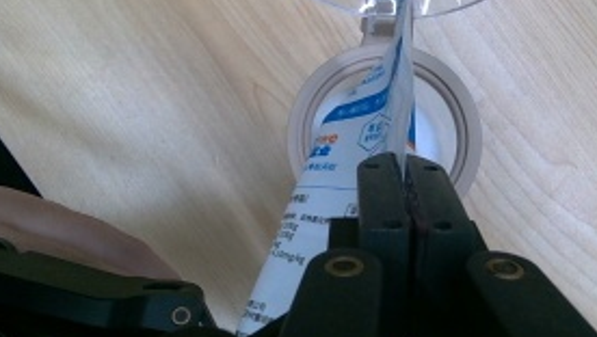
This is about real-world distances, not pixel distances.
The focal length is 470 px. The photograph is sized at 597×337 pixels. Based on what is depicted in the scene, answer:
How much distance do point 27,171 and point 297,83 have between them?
16.6 centimetres

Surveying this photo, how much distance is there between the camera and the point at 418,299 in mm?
81

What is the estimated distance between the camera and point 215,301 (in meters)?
0.281

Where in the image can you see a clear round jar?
[466,132]

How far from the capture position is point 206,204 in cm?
28.5

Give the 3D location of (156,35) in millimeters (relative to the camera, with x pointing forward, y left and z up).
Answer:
(293, 83, 79)

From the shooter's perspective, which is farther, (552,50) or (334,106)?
(552,50)

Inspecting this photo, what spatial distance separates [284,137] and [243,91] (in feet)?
0.120

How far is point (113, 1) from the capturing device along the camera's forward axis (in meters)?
0.296

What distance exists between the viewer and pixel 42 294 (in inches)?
4.80

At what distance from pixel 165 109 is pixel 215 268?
99mm

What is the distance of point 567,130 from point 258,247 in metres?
0.200

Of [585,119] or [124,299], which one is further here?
[585,119]

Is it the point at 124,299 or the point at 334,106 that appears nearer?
the point at 124,299

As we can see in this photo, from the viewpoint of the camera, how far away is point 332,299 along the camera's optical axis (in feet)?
0.216

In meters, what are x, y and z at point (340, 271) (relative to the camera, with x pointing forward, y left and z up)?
(0.074, -0.007, -0.016)

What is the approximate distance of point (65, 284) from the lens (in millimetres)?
125

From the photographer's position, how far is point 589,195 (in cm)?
26.6
